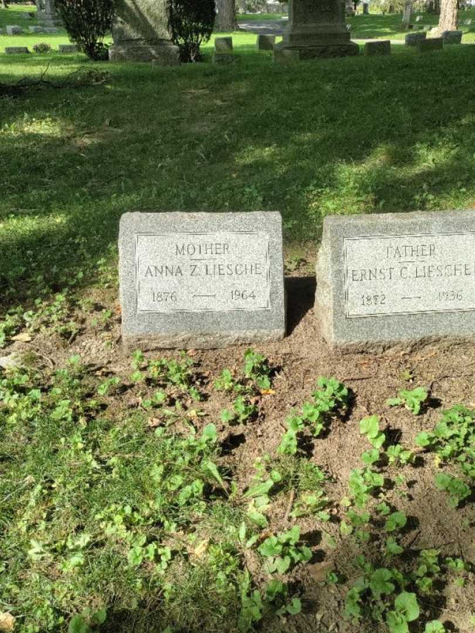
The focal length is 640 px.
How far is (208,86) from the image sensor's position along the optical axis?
1002 cm

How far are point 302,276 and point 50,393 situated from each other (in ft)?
7.32

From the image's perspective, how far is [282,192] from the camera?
668cm

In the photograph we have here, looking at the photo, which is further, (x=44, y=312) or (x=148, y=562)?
(x=44, y=312)

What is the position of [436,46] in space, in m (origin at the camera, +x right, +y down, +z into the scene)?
(4.27, -5.81, 13.74)

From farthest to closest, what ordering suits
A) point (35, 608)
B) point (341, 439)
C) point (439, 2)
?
point (439, 2) → point (341, 439) → point (35, 608)

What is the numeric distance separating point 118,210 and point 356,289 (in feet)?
10.9

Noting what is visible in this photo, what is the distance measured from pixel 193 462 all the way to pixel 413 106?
693cm

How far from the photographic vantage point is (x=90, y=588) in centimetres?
263

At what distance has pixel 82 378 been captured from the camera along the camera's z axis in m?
3.96

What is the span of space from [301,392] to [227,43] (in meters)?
14.8

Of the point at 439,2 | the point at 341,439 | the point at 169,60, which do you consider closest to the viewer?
the point at 341,439

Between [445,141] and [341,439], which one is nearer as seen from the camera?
[341,439]

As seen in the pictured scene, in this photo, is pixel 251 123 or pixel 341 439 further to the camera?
pixel 251 123

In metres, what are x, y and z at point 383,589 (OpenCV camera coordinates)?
(0.57, 1.07, 2.50)

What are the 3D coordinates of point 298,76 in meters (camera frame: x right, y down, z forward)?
(0.98, -3.82, 10.18)

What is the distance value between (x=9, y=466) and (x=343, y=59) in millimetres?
10243

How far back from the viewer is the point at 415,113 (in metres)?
8.38

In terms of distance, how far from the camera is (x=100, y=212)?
21.2ft

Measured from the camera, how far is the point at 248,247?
4059 mm

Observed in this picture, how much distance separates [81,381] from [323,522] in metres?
1.78

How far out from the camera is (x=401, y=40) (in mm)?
21641

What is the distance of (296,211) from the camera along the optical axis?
631 centimetres
